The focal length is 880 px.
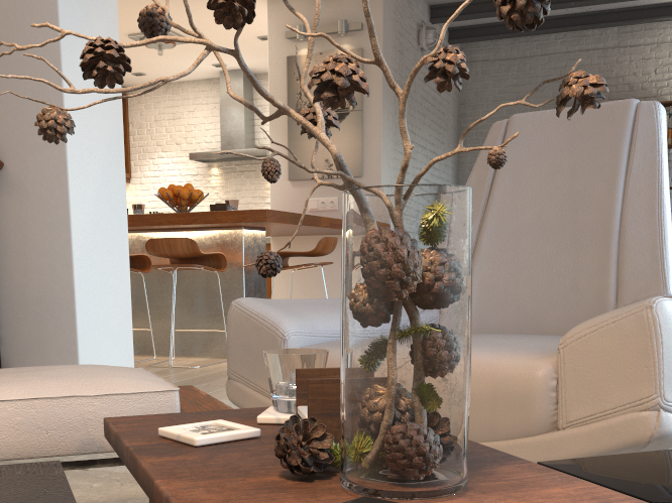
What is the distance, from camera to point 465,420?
0.80 meters

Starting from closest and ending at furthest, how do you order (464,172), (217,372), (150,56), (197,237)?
(217,372) → (197,237) → (150,56) → (464,172)

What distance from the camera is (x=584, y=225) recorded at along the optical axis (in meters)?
2.31

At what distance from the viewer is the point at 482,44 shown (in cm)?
1071

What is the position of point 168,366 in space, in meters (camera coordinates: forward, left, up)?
(5.23, 1.01, -0.68)

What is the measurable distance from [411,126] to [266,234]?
203cm

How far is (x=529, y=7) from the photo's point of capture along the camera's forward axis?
28.3 inches

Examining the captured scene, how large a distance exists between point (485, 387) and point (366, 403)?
3.02ft

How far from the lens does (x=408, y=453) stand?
76 centimetres

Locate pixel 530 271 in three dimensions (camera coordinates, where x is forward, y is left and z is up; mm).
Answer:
(2355, -501, -57)

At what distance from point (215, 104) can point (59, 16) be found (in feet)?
24.5

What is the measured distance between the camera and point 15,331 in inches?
147

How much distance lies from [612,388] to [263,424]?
0.69 m

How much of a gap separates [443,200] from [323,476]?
300 mm

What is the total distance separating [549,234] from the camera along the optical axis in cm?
236

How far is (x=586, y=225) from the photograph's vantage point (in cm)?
231

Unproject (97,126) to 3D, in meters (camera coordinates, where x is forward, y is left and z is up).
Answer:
(3.88, 1.02, 0.53)

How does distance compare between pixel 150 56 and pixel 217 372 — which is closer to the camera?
pixel 217 372

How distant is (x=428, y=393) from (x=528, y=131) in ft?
6.10

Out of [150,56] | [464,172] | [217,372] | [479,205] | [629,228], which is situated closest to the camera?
[629,228]

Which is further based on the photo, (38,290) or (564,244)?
(38,290)

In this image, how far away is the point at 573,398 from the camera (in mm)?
1583

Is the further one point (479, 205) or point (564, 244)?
point (479, 205)
